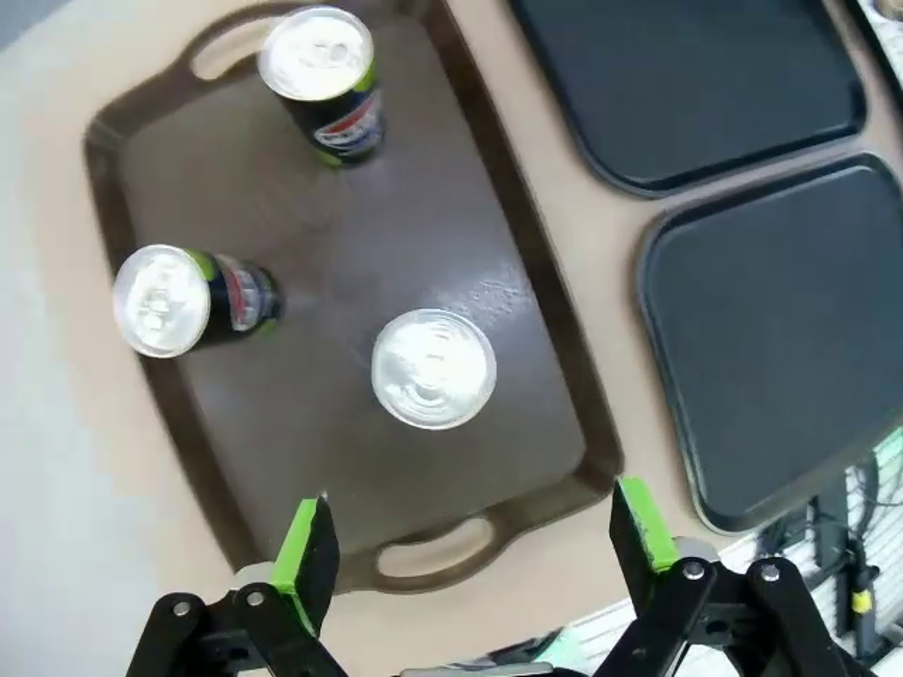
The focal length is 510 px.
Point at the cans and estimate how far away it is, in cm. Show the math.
Location: (433, 370)
Edges: (371, 369), (495, 369)
Span in pixels = 495 − 371 = 124 px
Actual span ≈ 5.3 cm
Depth = focal length × actual span / span in pixels = 510 × 5.3 / 124 = 21.8 cm
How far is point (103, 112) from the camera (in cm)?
28.6
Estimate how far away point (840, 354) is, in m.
0.356
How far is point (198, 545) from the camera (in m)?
0.343
